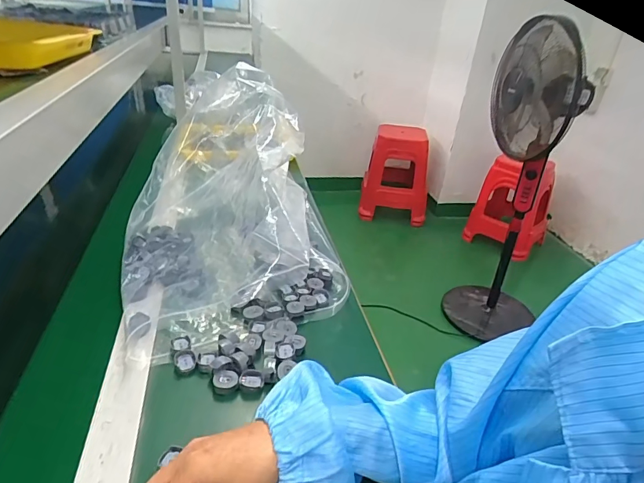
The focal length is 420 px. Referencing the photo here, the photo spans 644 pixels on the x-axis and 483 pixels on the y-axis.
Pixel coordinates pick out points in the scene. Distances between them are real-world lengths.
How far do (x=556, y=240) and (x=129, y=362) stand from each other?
2.346 meters

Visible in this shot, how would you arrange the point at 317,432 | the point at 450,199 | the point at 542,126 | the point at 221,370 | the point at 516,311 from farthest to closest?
the point at 450,199 > the point at 516,311 > the point at 542,126 > the point at 221,370 > the point at 317,432

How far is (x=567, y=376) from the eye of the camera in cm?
23.4

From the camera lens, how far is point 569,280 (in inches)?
85.25

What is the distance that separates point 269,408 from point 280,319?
226mm

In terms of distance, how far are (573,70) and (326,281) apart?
38.78 inches

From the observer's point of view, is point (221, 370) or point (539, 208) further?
point (539, 208)

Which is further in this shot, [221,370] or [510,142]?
[510,142]

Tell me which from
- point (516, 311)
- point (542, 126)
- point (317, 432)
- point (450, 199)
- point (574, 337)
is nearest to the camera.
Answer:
point (574, 337)

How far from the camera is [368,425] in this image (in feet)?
1.267

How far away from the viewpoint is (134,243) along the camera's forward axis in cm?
68.1

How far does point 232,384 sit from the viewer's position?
0.497 m

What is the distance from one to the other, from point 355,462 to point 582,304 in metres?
0.232

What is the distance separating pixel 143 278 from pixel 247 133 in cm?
35.3

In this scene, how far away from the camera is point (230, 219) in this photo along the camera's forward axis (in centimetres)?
83.0

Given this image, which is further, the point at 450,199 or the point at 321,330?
the point at 450,199

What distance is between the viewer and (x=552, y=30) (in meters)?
1.243

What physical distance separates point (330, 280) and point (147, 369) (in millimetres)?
300

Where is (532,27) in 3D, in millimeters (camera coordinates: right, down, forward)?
(636, -647, 1274)

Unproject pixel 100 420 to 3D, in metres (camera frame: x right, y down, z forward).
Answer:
(-0.236, 0.191, 0.457)

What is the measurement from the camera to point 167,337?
549 mm

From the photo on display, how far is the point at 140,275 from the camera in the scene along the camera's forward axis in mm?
626

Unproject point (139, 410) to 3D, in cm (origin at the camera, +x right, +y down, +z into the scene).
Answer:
(-20.0, 18.5, 46.7)
